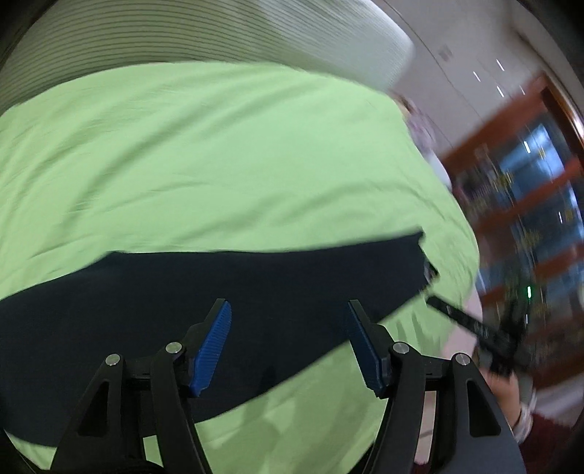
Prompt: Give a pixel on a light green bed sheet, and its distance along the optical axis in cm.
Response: column 218, row 145, 29.0 cm

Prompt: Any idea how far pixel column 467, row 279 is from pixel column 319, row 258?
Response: About 50.9 cm.

